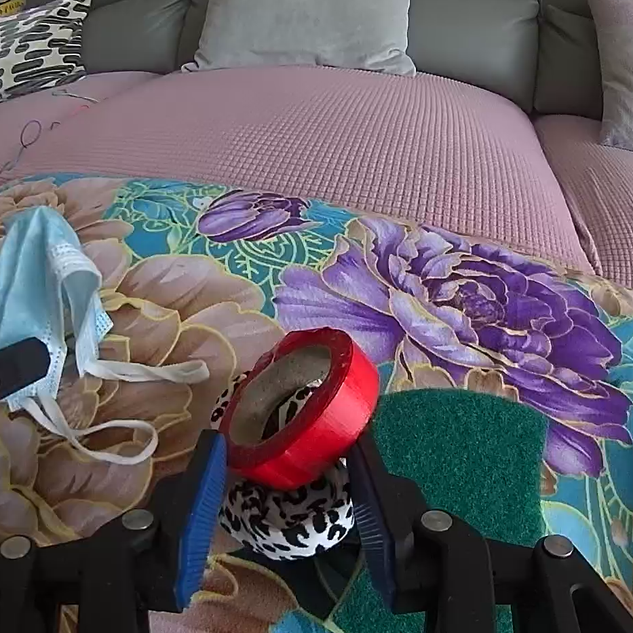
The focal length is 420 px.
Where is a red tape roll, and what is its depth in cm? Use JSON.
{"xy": [283, 461], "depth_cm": 10.4}
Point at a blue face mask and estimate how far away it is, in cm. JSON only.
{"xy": [42, 283], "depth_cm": 14.6}
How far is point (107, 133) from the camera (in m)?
0.448
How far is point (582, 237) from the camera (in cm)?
32.2
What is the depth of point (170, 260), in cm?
25.0
